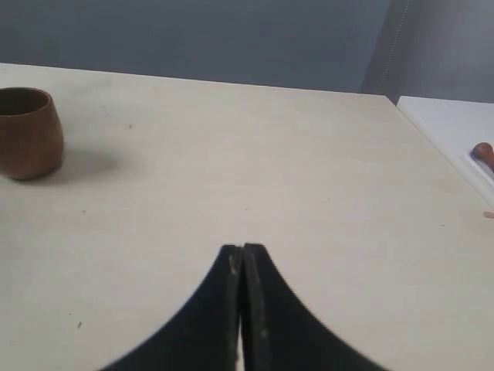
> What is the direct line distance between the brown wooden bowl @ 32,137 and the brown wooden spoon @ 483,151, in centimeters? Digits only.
54
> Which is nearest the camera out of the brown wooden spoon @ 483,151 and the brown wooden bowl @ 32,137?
brown wooden bowl
